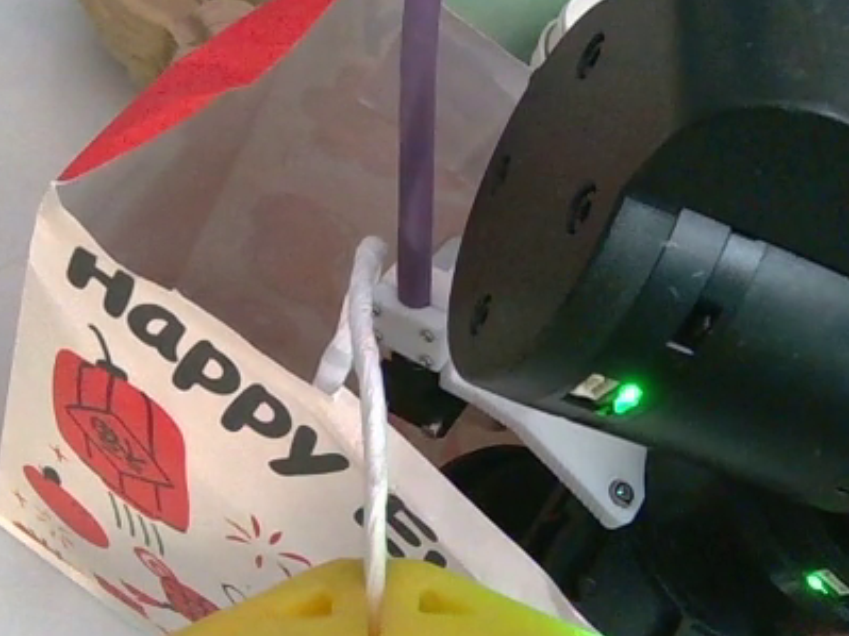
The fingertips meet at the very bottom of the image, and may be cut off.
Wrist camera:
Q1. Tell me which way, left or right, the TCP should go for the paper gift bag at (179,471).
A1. Left

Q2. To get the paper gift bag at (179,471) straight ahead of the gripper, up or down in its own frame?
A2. Down

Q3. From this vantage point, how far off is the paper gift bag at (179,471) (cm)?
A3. 19.6 cm

